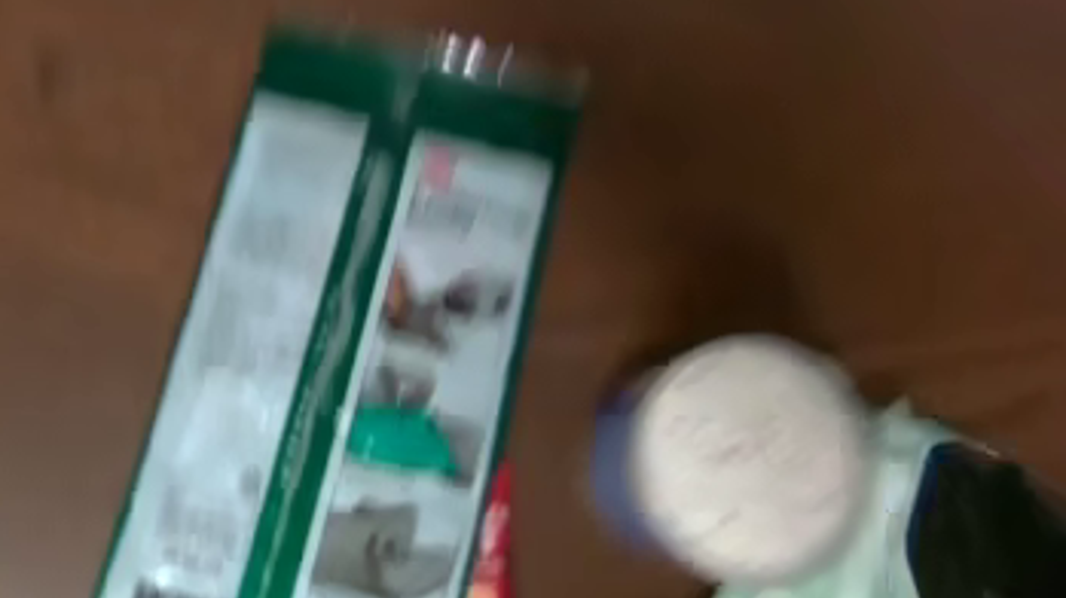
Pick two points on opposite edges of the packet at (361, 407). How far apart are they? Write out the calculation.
Actual size ≈ 13.1 cm
Endpoints: (172, 364), (499, 439)
Apparent size = √((499 - 172)² + (439 - 364)²) = 335 px
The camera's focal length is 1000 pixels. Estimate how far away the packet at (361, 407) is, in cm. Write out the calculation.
Distance from the camera = focal length · actual size / apparent size = 1000 · 13.1 / 335 = 39.1 cm
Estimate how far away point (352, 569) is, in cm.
36.9
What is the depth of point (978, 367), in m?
0.428
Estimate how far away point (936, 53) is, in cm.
46.8
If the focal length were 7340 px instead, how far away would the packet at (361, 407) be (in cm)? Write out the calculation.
Distance from the camera = focal length · actual size / apparent size = 7340 · 13.1 / 335 = 287.0 cm
